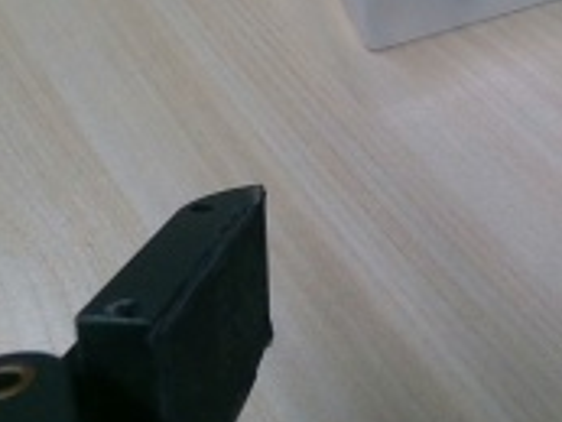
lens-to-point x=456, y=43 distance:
176 mm
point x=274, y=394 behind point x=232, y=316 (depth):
53 mm
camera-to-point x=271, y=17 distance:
189 mm
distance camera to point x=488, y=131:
160 mm
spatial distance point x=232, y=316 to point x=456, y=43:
116 mm
